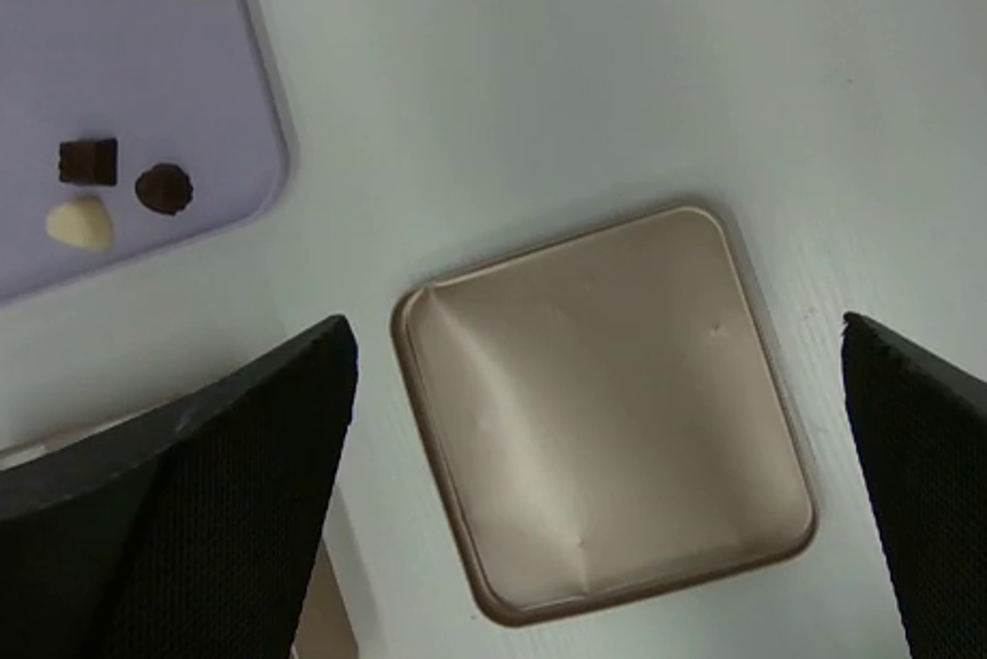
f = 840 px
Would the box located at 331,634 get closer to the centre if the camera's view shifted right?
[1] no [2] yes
1
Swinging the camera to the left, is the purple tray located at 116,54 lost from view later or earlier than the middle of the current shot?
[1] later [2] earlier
1
